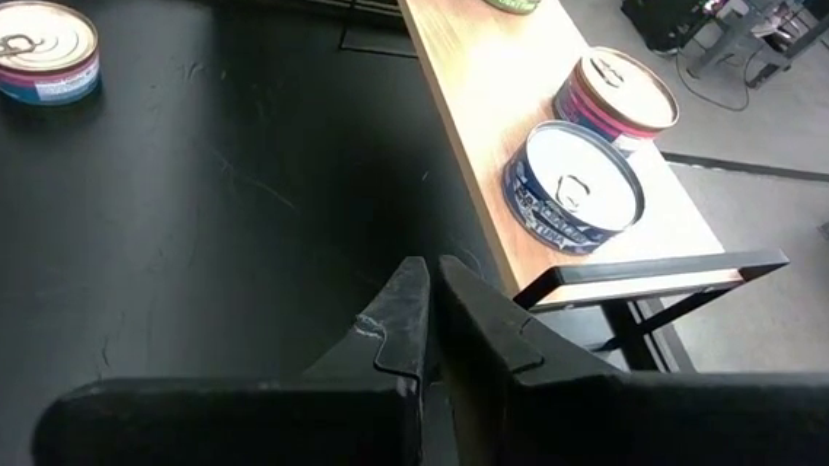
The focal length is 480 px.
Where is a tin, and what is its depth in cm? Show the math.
Location: (32, 37)
Endpoints: (33, 0), (33, 104)
Size in the image = 104 − 0 = 104 px
Actual size ≈ 9.0 cm
Depth = focal length × actual size / size in the image = 480 × 9.0 / 104 = 41.5 cm
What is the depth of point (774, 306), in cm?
184.8
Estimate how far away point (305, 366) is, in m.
0.35
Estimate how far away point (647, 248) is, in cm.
31.8
